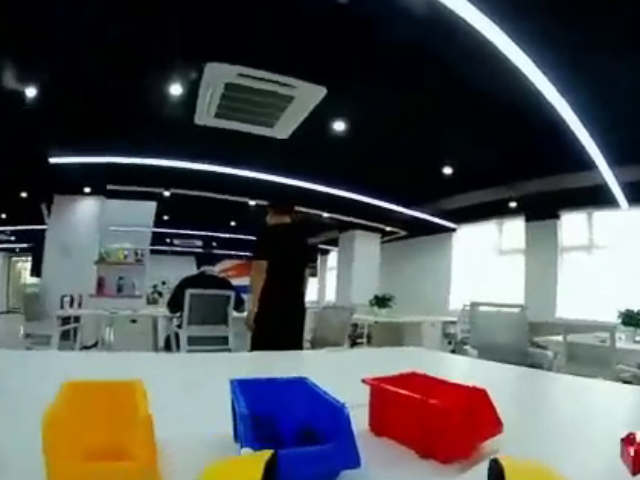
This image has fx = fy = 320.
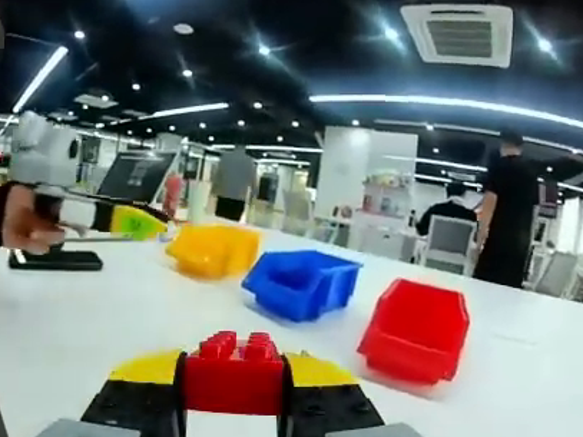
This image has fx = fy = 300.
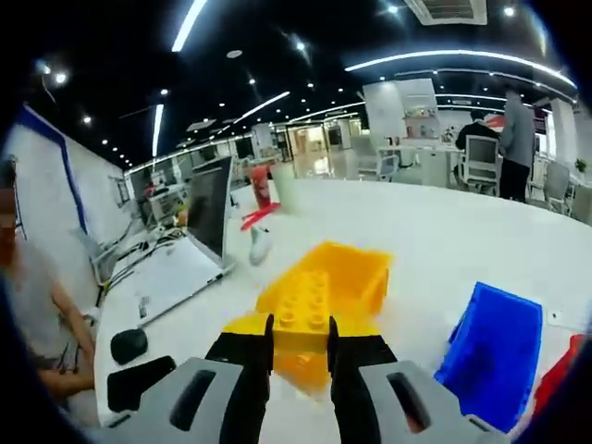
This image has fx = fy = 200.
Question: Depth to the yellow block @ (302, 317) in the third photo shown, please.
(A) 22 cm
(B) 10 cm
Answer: B

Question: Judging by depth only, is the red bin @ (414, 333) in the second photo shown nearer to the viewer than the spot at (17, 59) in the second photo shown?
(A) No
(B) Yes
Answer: B

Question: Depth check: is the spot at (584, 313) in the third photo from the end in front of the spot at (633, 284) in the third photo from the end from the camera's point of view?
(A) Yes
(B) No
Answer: B

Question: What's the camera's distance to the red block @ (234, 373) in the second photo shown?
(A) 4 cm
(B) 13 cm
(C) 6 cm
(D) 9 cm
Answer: D

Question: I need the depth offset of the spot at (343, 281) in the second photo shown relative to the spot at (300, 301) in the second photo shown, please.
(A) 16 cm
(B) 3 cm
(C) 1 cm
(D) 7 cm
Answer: D

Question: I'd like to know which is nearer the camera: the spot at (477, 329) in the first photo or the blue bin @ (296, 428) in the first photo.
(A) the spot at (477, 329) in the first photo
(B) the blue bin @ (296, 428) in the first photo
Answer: B

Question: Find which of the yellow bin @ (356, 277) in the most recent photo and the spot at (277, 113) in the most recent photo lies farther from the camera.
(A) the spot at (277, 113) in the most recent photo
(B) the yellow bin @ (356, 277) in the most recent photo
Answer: A

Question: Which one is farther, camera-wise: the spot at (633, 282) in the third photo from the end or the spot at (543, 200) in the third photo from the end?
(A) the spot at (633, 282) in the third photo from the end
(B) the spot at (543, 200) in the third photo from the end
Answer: B

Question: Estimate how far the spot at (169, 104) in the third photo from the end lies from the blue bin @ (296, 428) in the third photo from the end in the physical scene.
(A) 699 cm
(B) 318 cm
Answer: B

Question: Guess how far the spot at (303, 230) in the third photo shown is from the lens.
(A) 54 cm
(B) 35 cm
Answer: A

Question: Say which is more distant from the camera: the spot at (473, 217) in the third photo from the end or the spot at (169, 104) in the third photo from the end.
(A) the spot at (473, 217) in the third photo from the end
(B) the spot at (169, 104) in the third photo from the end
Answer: A

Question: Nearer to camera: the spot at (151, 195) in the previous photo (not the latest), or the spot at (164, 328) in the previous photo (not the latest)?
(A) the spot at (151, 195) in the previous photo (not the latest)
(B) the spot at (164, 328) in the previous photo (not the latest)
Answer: B

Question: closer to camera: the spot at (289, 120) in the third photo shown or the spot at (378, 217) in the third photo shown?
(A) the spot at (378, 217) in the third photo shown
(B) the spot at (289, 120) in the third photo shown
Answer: A

